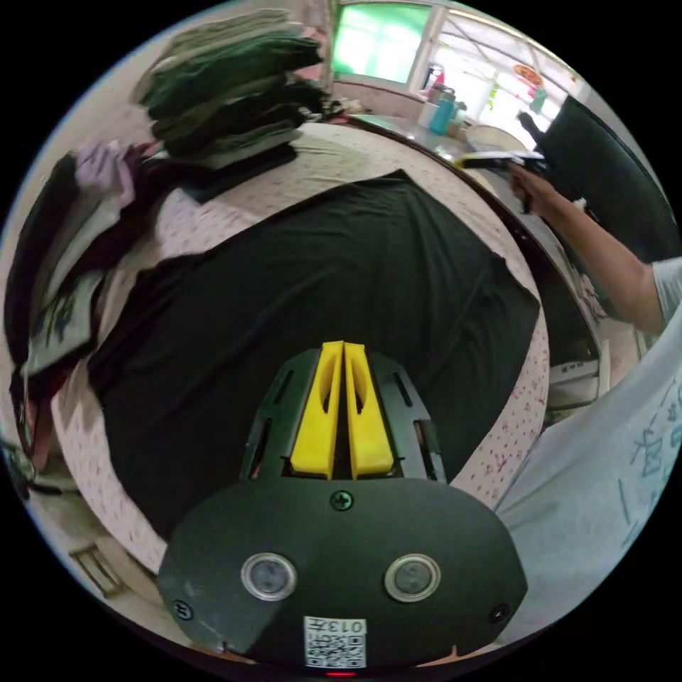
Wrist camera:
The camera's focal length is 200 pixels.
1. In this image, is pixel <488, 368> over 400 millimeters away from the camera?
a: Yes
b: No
b
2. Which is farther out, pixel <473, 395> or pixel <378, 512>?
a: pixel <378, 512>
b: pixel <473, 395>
b
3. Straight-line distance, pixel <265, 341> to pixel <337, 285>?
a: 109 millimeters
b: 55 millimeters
a
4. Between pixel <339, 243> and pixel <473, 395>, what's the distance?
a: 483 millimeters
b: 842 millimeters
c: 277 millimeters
c
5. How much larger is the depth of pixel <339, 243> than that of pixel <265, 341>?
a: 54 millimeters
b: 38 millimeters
a
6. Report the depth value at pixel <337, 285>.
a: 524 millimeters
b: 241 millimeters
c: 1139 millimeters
b
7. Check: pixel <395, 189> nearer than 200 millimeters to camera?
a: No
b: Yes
a
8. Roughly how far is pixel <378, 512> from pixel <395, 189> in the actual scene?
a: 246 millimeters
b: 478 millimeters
b
